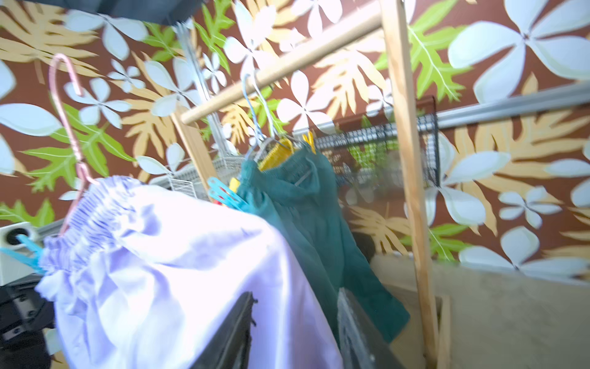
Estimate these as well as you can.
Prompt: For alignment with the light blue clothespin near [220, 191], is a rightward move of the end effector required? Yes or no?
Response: No

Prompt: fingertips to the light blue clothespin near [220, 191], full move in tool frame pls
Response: Left 0.094 m, down 0.035 m, forward 0.164 m

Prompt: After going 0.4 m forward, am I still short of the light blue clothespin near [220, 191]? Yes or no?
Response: No

